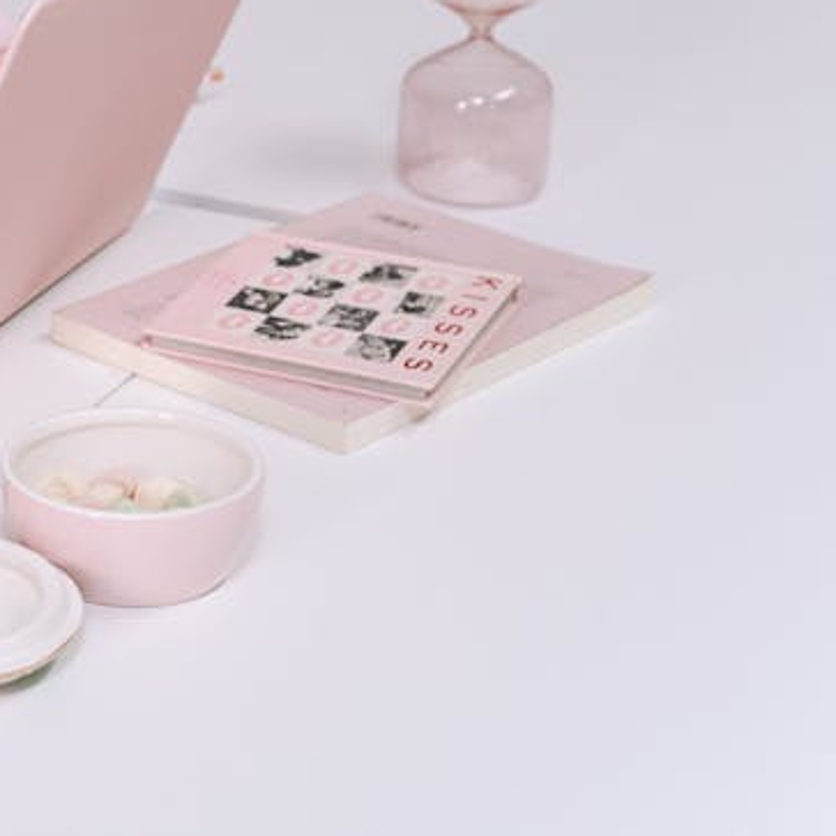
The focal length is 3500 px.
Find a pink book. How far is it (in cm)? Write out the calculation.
Position in the image: (374, 226)
Edges: (61, 342), (650, 286)
Span in the image = √((650 − 61)² + (342 − 286)²) = 592 px
Physical span ≈ 23.3 cm
Distance = focal length × physical span ÷ span in the image = 3500 × 23.3 ÷ 592 = 137.8 cm
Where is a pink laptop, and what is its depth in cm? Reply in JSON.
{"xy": [17, 153], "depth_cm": 129.7}
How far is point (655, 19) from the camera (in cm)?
175.6
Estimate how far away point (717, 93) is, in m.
1.65
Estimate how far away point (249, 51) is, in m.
1.72
